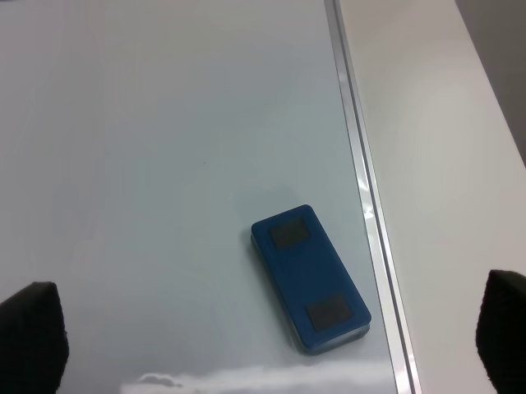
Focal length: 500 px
Query: Sideways, where's the board eraser compared to the fingertips (cm)?
Result: 4.0cm right.
Query: How much distance separates the camera from the frame rail (cm)?
Result: The depth is 46.6cm.
Query: How far does the arm still need to advance before the fingertips are even with the board eraser (cm)?
Result: 22.7cm from the fingertips.
Query: How much lateral travel brings the tool tip in line with the frame rail (cm)?
Result: 9.8cm right.
